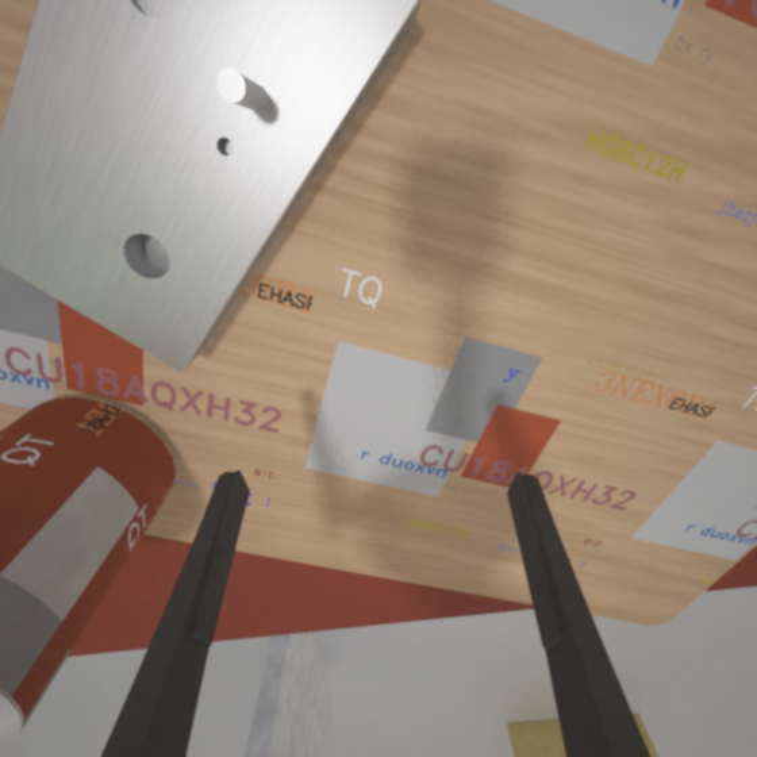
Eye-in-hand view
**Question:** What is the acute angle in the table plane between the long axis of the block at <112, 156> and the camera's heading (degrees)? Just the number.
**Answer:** 39

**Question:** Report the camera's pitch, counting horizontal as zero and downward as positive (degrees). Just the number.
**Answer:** 61

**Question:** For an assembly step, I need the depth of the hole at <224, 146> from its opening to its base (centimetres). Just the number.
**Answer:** 0.6

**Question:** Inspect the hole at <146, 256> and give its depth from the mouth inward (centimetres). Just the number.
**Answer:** 1.2

